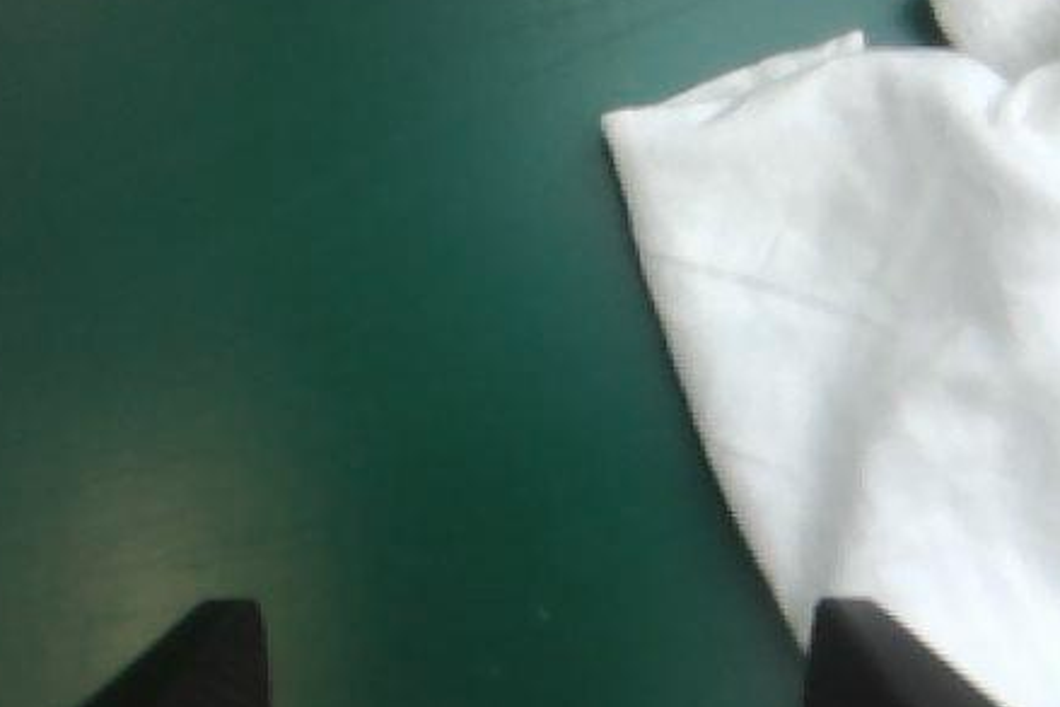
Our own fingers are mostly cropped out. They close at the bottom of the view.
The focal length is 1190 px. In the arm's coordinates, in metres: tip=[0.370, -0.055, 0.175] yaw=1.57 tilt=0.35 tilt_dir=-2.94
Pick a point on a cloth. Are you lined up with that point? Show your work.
Cloth: pixel (986, 283)
Spot straight below the gripper: (582, 534)
Offset right in the image ≈ 0.070 m
Offset up in the image ≈ 0.043 m
Image right, in the arm's axes = (cos(yaw), sin(yaw)) = (cos(1.57), sin(1.57)) = (0.001, 1.000)
Image up, in the arm's axes = (-sin(yaw), cos(yaw)) = (-1.000, 0.001)
Move = offset right · image right + offset up · image up = 0.070 · (0.001, 1.000) + 0.043 · (-1.000, 0.001) = (-0.043, 0.070) m
New position = tip + move = (0.370, -0.055) + (-0.043, 0.070) = (0.327, 0.015) m
Length of the move = √((-0.043)² + 0.070²) = 0.082 m
Lined up (within 0.02 m)? 0.082 ≥ 0.02, so no
